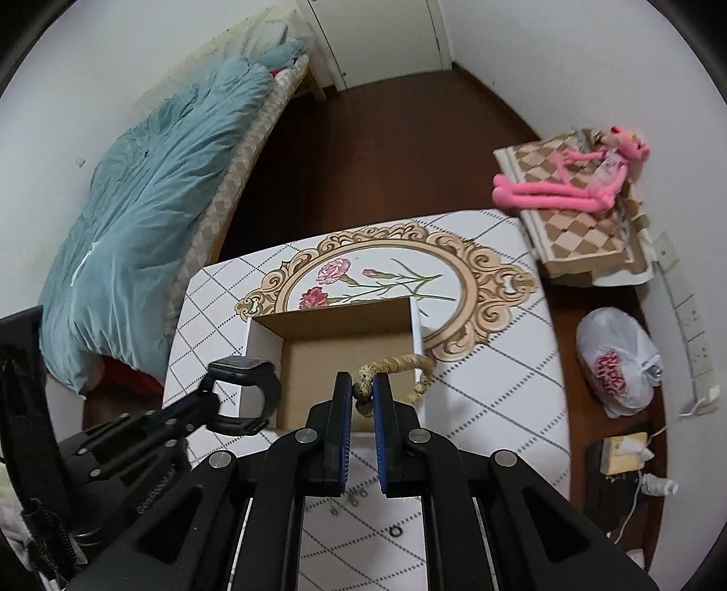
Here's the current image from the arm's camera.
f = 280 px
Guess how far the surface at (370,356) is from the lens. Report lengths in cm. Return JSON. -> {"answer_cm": 31.3}
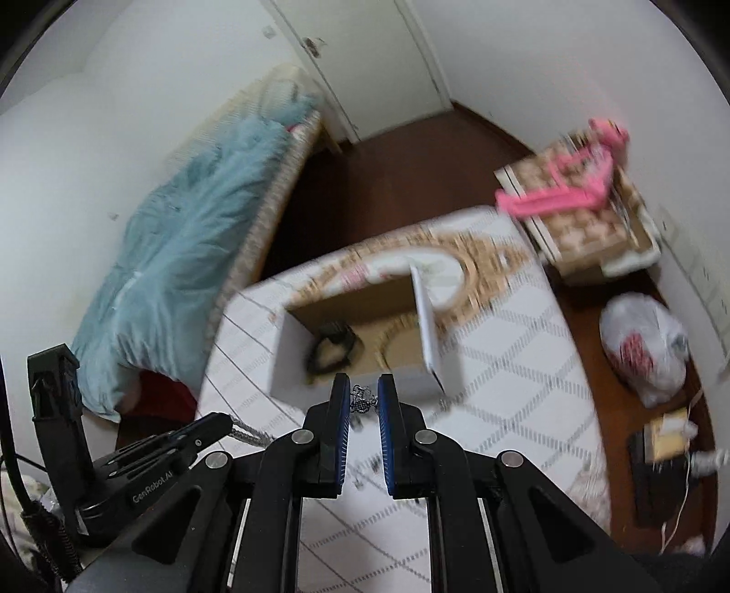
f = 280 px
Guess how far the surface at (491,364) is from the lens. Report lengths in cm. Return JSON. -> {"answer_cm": 27.6}
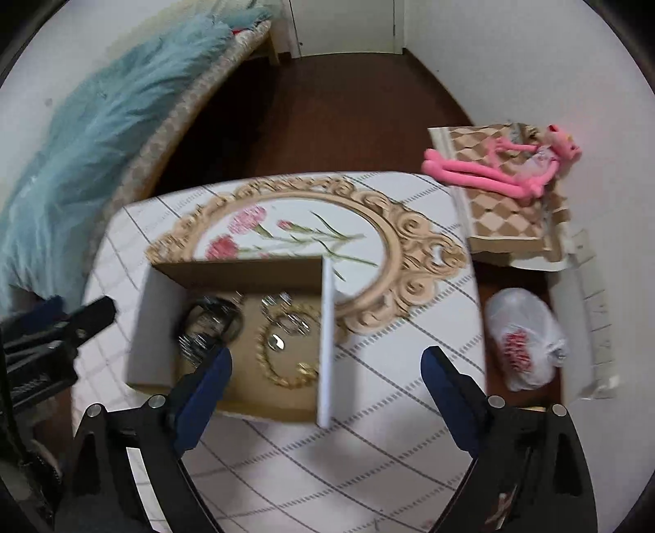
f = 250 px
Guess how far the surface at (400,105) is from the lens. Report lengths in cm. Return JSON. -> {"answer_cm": 111.3}
